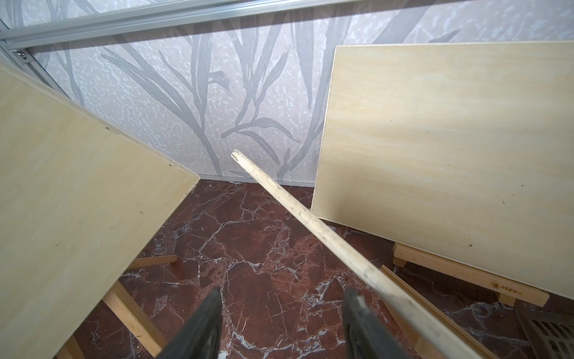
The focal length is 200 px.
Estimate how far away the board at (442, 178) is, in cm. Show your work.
Physical size ≈ 30.5 cm
Opposite edges: (442, 44), (442, 256)
Apparent size = 256 - 44 = 212 px
Distance from the camera = focal length * physical size / apparent size = 200 * 30.5 / 212 = 28.8 cm
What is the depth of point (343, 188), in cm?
39.1
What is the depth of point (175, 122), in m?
0.55
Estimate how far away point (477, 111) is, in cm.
27.8
